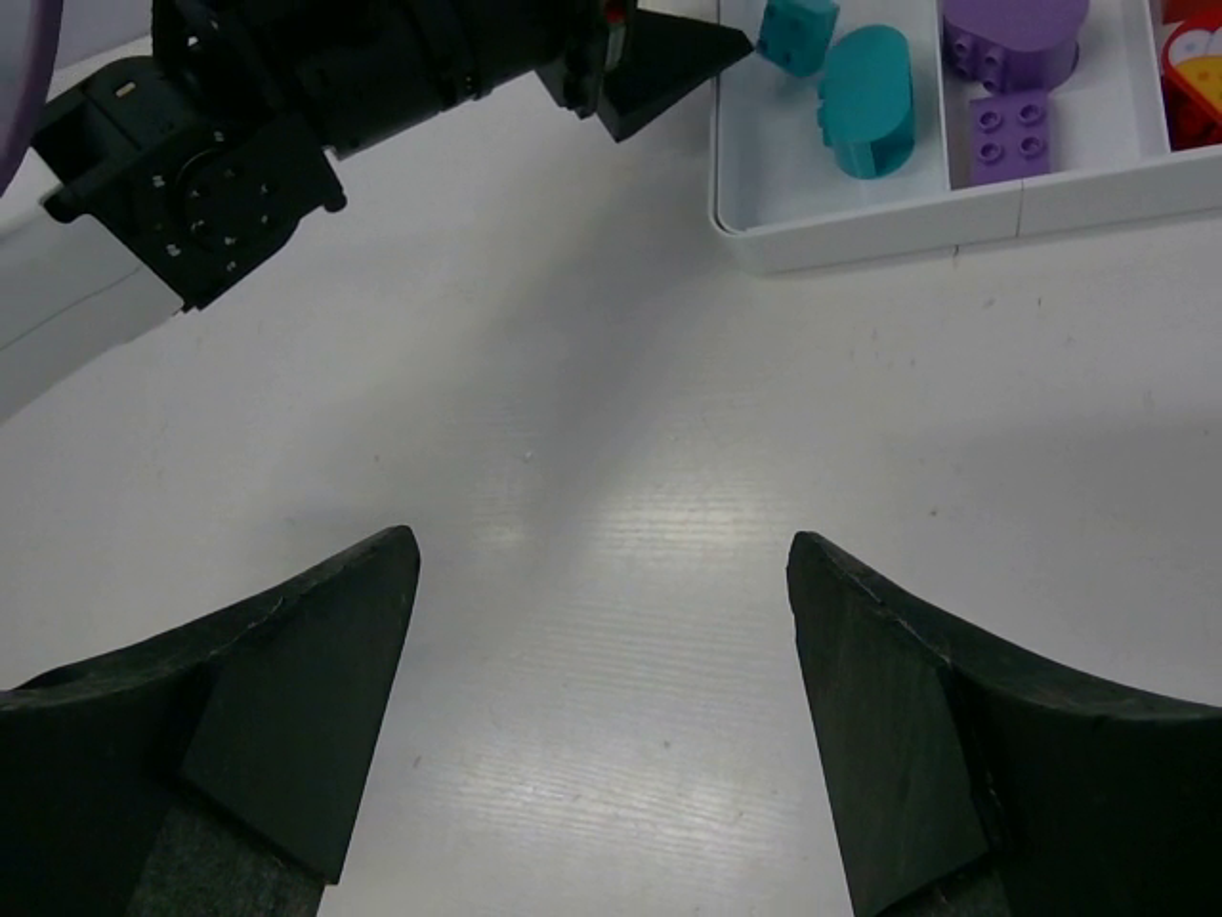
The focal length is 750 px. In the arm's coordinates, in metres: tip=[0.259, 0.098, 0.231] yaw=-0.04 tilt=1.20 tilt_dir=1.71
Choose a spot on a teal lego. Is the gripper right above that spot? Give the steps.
Teal lego: pixel (867, 119)
Going straight down, the gripper lands at: (824, 619)
Offset right in the picture ≈ 0.045 m
Offset up in the picture ≈ 0.221 m
Picture right, in the arm's axes = (cos(yaw), sin(yaw)) = (cos(-0.04), sin(-0.04)) = (0.999, -0.040)
Picture up, in the arm's axes = (-sin(yaw), cos(yaw)) = (0.040, 0.999)
Move = offset right × picture right + offset up × picture up = 0.045 × (0.999, -0.040) + 0.221 × (0.040, 0.999) = (0.054, 0.219) m
New position = tip + move = (0.259, 0.098) + (0.054, 0.219) = (0.313, 0.317) m
Distance to move = √(0.054² + 0.219²) = 0.226 m
Lined up (within 0.02 m)? 0.226 ≥ 0.02, so no
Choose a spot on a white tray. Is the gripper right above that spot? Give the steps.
White tray: pixel (913, 201)
Going straight down, the gripper lands at: (824, 619)
Offset right in the picture ≈ 0.060 m
Offset up in the picture ≈ 0.172 m
Picture right, in the arm's axes = (cos(yaw), sin(yaw)) = (cos(-0.04), sin(-0.04)) = (0.999, -0.040)
Picture up, in the arm's axes = (-sin(yaw), cos(yaw)) = (0.040, 0.999)
Move = offset right × picture right + offset up × picture up = 0.060 × (0.999, -0.040) + 0.172 × (0.040, 0.999) = (0.067, 0.169) m
New position = tip + move = (0.259, 0.098) + (0.067, 0.169) = (0.326, 0.267) m
Distance to move = √(0.067² + 0.169²) = 0.182 m
Lined up (within 0.02 m)? 0.182 ≥ 0.02, so no
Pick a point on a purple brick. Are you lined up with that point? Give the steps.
Purple brick: pixel (1012, 125)
Going straight down, the gripper lands at: (824, 619)
Offset right in the picture ≈ 0.105 m
Offset up in the picture ≈ 0.209 m
Picture right, in the arm's axes = (cos(yaw), sin(yaw)) = (cos(-0.04), sin(-0.04)) = (0.999, -0.040)
Picture up, in the arm's axes = (-sin(yaw), cos(yaw)) = (0.040, 0.999)
Move = offset right × picture right + offset up × picture up = 0.105 × (0.999, -0.040) + 0.209 × (0.040, 0.999) = (0.113, 0.205) m
New position = tip + move = (0.259, 0.098) + (0.113, 0.205) = (0.372, 0.303) m
Distance to move = √(0.113² + 0.205²) = 0.234 m
Lined up (within 0.02 m)? 0.234 ≥ 0.02, so no
